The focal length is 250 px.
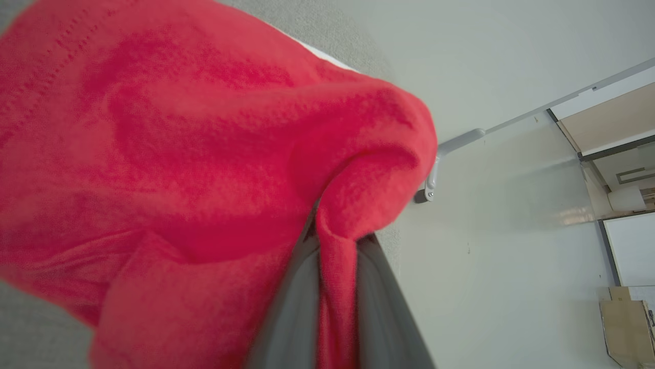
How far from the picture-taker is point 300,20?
0.799 feet

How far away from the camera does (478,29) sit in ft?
1.66

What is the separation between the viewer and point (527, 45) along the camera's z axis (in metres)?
0.49

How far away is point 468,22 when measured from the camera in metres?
0.50
